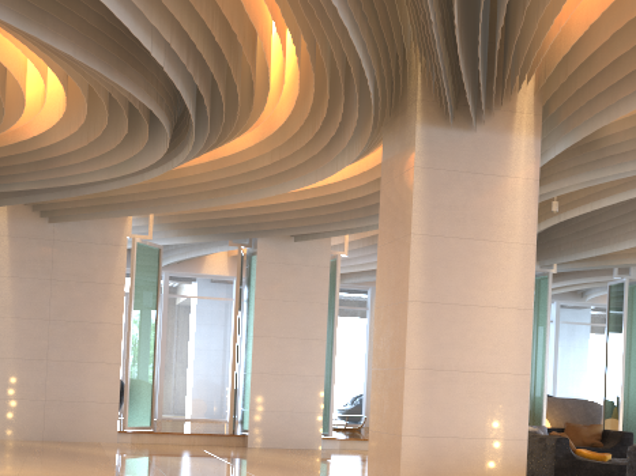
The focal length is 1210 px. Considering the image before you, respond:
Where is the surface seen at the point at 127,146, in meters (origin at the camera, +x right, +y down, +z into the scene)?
(-2.17, -1.03, 14.58)

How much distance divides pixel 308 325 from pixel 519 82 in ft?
32.4

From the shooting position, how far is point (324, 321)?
68.1 feet

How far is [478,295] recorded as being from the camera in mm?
11302

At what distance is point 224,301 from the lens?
2819 cm

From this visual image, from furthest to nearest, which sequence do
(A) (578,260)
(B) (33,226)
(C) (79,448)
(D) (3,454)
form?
(A) (578,260) > (B) (33,226) > (C) (79,448) > (D) (3,454)

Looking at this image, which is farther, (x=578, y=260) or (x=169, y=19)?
(x=578, y=260)

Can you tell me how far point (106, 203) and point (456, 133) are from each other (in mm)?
8678

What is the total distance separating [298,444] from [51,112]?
26.1 feet

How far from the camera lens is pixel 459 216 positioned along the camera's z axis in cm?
1135

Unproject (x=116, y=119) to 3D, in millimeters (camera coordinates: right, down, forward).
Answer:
(-2243, -1317, 14336)

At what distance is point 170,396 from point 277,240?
8.24 meters

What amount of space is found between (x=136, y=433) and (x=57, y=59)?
9.98 meters

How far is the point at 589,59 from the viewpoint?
10.3 meters

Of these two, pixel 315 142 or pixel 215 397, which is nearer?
pixel 315 142

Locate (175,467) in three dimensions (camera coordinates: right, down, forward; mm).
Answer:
(-1734, 2788, 14804)

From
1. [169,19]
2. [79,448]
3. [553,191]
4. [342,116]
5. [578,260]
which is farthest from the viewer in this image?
[578,260]

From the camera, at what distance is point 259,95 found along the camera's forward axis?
1352 cm

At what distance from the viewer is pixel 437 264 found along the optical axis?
11255 mm

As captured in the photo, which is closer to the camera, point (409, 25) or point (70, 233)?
point (409, 25)

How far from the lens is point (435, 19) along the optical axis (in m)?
8.49

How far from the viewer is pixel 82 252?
66.9 feet

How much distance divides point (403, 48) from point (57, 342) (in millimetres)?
10177
